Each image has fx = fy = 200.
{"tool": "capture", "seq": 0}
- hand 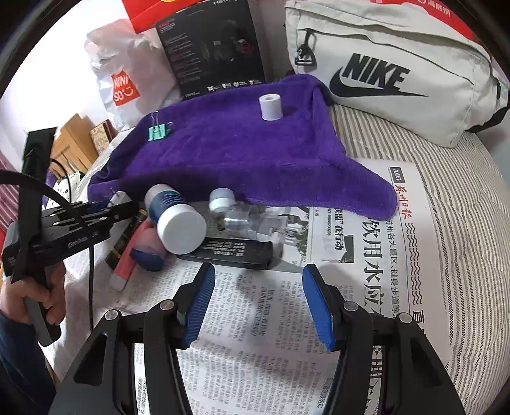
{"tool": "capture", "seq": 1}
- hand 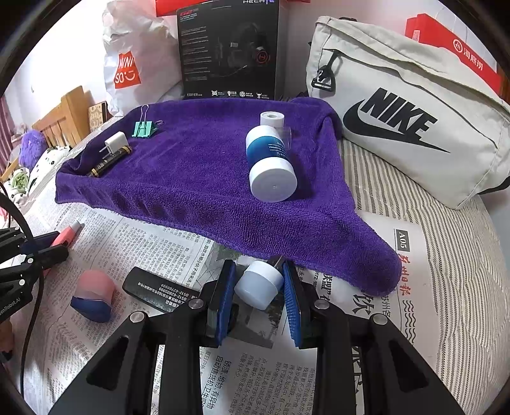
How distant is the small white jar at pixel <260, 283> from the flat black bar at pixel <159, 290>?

~63 millimetres

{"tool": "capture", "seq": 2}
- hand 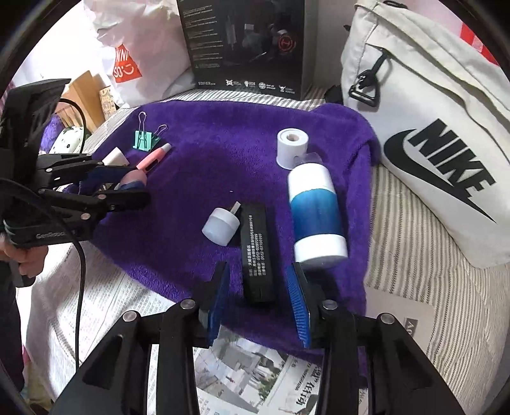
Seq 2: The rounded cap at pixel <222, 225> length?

~34 millimetres

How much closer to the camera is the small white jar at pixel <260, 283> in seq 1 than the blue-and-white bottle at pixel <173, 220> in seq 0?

23 millimetres

